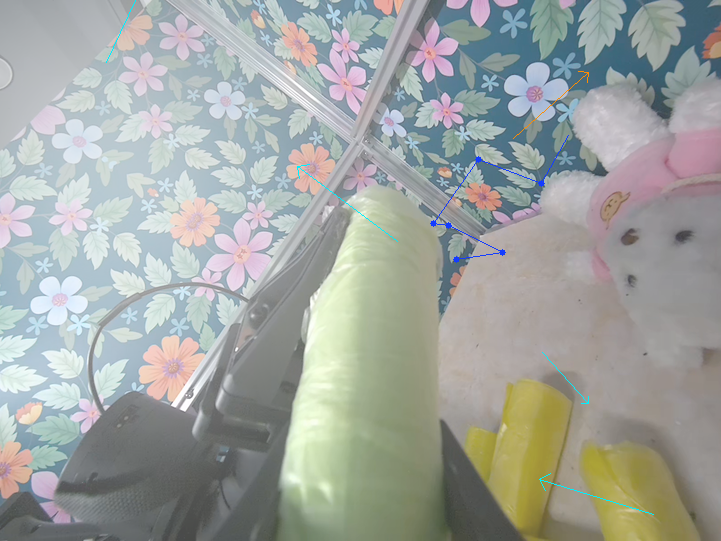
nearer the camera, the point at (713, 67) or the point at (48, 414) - the point at (713, 67)
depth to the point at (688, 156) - 26.7 cm
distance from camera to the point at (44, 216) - 59.8 cm
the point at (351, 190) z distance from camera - 74.7 cm
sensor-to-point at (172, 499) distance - 14.9 cm
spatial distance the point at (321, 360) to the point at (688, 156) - 37.0 cm
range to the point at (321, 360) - 8.4 cm
